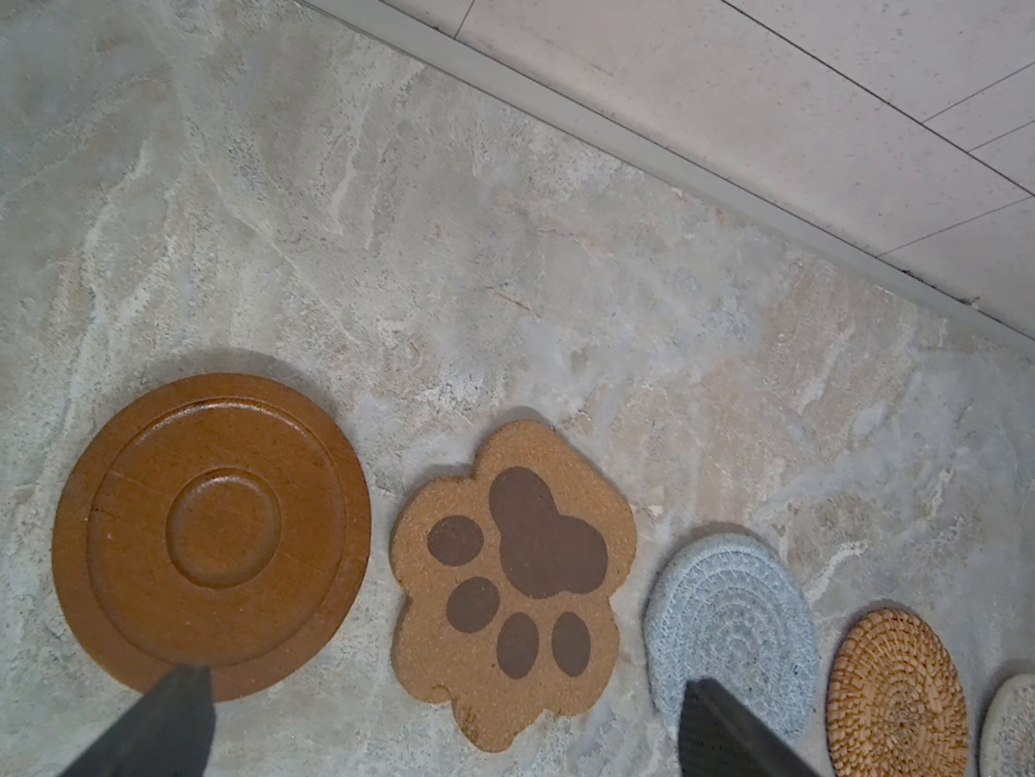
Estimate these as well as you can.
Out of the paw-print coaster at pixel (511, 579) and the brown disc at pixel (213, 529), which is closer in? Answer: The brown disc is nearer.
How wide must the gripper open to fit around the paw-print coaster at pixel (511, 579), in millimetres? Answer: Somewhere near 123 mm.
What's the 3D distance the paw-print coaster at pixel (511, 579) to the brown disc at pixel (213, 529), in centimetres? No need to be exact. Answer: 13 cm or so.
